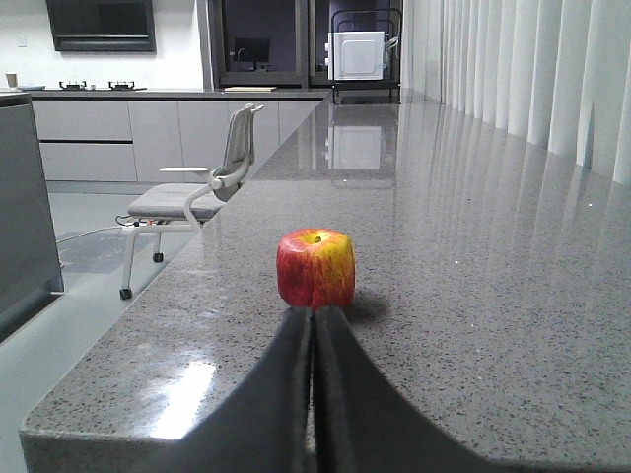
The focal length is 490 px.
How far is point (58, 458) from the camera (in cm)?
28.3
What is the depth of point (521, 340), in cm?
36.7
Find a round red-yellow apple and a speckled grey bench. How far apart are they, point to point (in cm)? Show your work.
Round red-yellow apple: pixel (315, 268), depth ~ 37.9 cm
Speckled grey bench: pixel (473, 325), depth ~ 38.8 cm
Offset across the image ~ 13.3 cm
Depth offset = 38.8 - 37.9 = 0.9 cm
Straight-line distance = sqrt(offset across the image**2 + depth offset**2) = sqrt(13.3**2 + 0.9**2) = 13.3 cm
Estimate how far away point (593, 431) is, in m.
0.28
